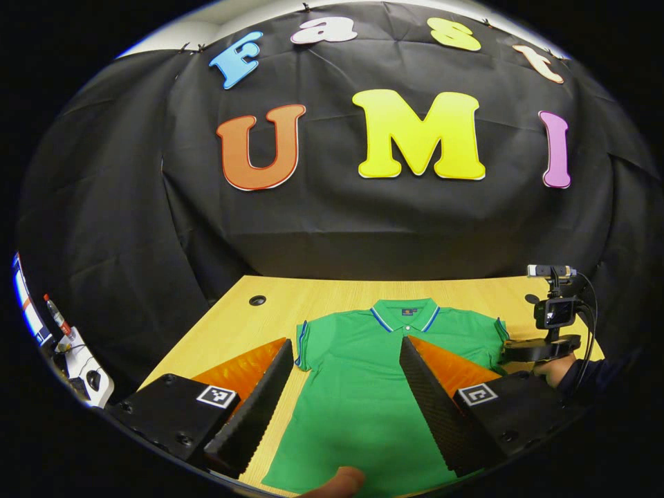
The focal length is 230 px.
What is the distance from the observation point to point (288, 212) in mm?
633

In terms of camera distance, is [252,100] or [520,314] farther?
[252,100]

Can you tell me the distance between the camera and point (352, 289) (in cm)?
63.2

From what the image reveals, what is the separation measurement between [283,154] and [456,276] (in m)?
0.661

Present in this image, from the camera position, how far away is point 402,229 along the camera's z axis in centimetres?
57.6

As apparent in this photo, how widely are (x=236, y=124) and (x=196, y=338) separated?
2.361ft

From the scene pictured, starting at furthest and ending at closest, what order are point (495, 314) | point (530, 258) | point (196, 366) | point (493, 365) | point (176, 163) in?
point (176, 163)
point (530, 258)
point (495, 314)
point (196, 366)
point (493, 365)

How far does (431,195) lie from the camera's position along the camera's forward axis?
1.717 ft

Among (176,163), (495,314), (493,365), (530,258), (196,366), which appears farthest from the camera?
(176,163)

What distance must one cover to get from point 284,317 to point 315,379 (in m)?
0.222

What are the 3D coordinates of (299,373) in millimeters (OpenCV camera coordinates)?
(-68, 268, 359)

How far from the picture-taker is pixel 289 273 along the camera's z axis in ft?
2.382

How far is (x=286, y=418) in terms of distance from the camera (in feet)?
0.830

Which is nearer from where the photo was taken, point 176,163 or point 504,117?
point 504,117

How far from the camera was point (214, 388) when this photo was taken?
0.224ft

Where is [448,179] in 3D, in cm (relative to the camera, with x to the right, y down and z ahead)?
(30.3, -21.3, 50.0)

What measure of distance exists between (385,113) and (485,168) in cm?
31.8

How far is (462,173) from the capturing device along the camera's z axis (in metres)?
0.480

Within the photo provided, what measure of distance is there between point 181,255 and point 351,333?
676 millimetres

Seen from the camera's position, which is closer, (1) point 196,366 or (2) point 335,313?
(1) point 196,366

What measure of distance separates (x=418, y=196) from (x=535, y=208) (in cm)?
39.3

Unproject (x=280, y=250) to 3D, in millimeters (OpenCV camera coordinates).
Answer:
(-164, 3, 687)

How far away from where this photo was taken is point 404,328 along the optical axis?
17.46 inches
